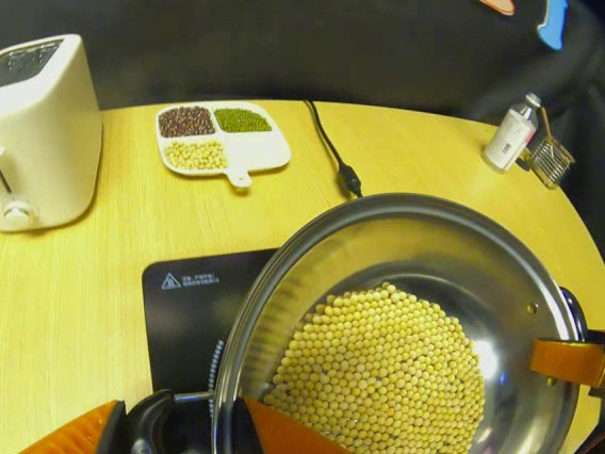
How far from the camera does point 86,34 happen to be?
0.30 m

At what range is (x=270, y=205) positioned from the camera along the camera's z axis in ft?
1.15

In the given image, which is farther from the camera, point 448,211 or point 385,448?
point 448,211

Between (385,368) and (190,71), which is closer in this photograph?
(385,368)

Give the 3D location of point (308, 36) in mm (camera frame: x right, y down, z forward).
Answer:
(36, -301, 416)

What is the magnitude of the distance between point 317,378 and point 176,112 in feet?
1.25

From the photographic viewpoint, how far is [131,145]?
358 millimetres

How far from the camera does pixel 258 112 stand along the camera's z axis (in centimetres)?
43.7

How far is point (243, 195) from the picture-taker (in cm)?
35.0

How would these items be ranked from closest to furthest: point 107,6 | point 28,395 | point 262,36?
point 28,395 < point 107,6 < point 262,36

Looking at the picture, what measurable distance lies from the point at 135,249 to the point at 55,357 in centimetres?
13.0

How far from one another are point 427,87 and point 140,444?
2.242 feet

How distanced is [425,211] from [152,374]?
0.20 metres

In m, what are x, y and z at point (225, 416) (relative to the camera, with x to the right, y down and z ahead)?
(-0.025, 0.087, 0.117)

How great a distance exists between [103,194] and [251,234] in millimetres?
160

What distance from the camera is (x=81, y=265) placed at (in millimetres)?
247

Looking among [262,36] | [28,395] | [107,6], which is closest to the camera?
[28,395]

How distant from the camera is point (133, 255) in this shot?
0.885 feet

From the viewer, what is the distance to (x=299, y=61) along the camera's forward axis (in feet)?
1.48

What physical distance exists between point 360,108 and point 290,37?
182 millimetres

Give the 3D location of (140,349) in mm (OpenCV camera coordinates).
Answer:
(-118, 106, 220)

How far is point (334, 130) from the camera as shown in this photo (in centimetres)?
47.5

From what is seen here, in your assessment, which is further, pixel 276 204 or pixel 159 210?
pixel 276 204
